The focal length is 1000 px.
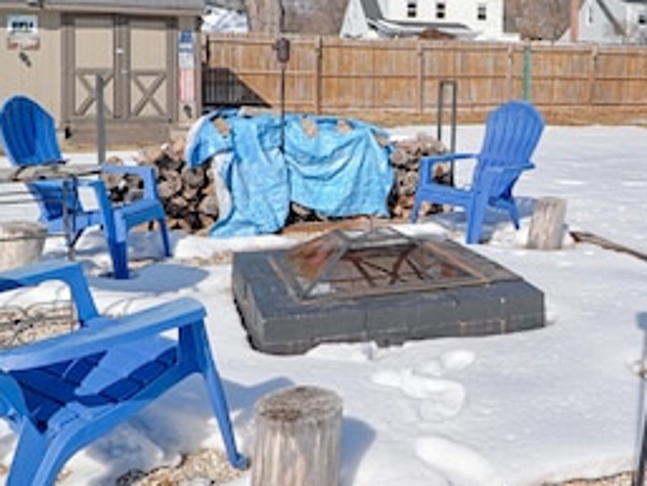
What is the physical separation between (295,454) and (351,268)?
6.40 ft

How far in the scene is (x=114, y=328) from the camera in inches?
95.7

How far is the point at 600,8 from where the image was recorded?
46.2 meters

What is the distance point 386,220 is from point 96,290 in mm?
3003

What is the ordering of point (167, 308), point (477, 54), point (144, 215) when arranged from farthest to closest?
point (477, 54), point (144, 215), point (167, 308)

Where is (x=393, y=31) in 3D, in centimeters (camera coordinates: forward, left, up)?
(4140, -296, 863)

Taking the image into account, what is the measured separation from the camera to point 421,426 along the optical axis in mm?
2959

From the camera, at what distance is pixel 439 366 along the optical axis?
11.6 ft

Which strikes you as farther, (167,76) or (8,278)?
(167,76)

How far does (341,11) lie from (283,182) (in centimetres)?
5382

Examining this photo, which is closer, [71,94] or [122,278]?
[122,278]

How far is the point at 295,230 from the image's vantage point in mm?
6958

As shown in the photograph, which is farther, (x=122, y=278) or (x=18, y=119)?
(x=18, y=119)

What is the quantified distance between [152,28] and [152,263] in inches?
468

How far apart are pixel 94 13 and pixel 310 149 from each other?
1062 centimetres

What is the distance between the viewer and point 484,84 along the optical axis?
21.5 meters

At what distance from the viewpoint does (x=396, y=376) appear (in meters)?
3.44

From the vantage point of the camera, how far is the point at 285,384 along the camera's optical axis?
134 inches

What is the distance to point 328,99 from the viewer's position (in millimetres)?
20482

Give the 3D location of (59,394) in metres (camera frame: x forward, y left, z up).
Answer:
(2.47, 0.61, -0.36)

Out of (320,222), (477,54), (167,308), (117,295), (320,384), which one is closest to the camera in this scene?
(167,308)

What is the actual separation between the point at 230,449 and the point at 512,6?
56.5m

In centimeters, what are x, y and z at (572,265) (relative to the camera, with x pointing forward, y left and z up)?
(534, -136, -12)
